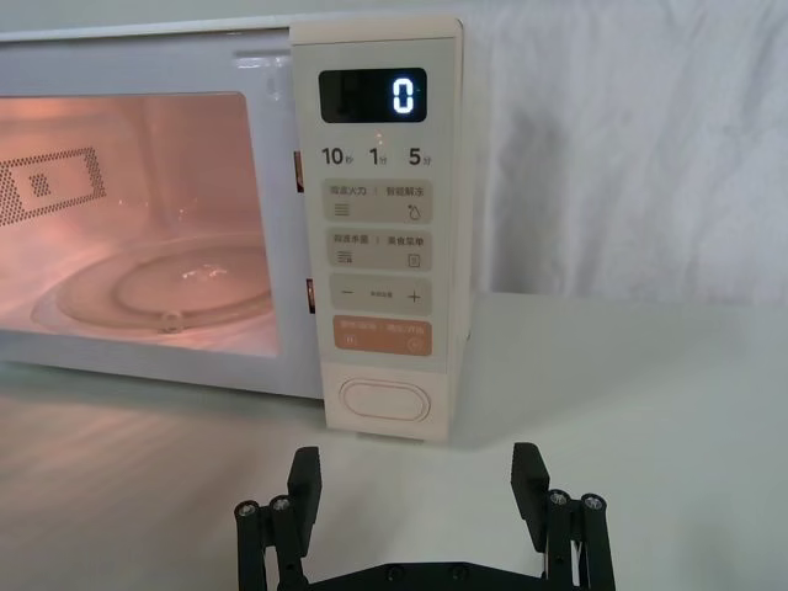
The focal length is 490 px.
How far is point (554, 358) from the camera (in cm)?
42.4
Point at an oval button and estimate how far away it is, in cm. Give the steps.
Location: (376, 399)
Endpoints: (339, 395), (429, 404)
Span in pixels = √((429 - 339)² + (404 - 395)²) = 90 px
Physical span ≈ 5.7 cm
Distance = focal length · physical span / span in pixels = 490 · 5.7 / 90 = 31.0 cm
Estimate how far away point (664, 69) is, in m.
0.511
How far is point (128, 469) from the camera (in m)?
0.311
